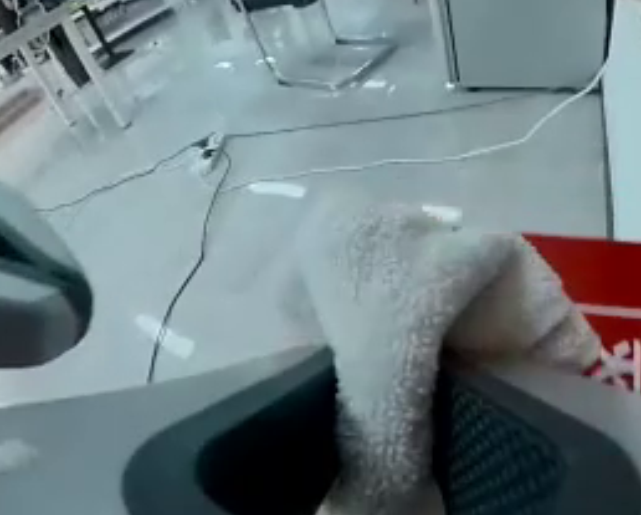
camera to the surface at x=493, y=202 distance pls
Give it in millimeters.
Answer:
About 862 mm.
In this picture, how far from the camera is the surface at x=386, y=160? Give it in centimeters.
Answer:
110.2 cm.
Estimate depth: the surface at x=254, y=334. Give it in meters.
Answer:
Roughly 0.887 m from the viewpoint.
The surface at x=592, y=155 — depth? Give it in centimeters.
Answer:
Maybe 81.7 cm.
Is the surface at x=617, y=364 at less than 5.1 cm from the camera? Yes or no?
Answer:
No
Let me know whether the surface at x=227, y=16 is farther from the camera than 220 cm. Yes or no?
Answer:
Yes
